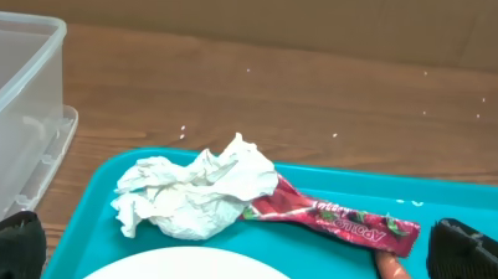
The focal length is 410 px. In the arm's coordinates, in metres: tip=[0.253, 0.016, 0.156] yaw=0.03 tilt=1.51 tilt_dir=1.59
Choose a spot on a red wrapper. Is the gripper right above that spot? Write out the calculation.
Red wrapper: at (343, 222)
Going straight down, the gripper lands: below the picture
Offset right in the picture ~ 0.094 m
Offset up in the picture ~ 0.138 m
Picture right, in the arm's axes = (cos(yaw), sin(yaw)) = (cos(0.03), sin(0.03)) = (1.000, 0.030)
Picture up, in the arm's axes = (-sin(yaw), cos(yaw)) = (-0.030, 1.000)
Move = offset right * picture right + offset up * picture up = 0.094 * (1.000, 0.030) + 0.138 * (-0.030, 1.000) = (0.090, 0.141) m
Target = tip + move = (0.253, 0.016) + (0.090, 0.141) = (0.343, 0.157) m
Distance to move = sqrt(0.090**2 + 0.141**2) = 0.167 m
Lined up (within 0.02 m)? 0.167 >= 0.02, so no
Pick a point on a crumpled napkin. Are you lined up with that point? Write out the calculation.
Crumpled napkin: at (194, 192)
Going straight down, the gripper lands: below the picture
Offset right in the picture ~ -0.014 m
Offset up in the picture ~ 0.139 m
Picture right, in the arm's axes = (cos(yaw), sin(yaw)) = (cos(0.03), sin(0.03)) = (1.000, 0.030)
Picture up, in the arm's axes = (-sin(yaw), cos(yaw)) = (-0.030, 1.000)
Move = offset right * picture right + offset up * picture up = -0.014 * (1.000, 0.030) + 0.139 * (-0.030, 1.000) = (-0.018, 0.139) m
Target = tip + move = (0.253, 0.016) + (-0.018, 0.139) = (0.235, 0.155) m
Distance to move = sqrt((-0.018)**2 + 0.139**2) = 0.140 m
Lined up (within 0.02 m)? 0.140 >= 0.02, so no
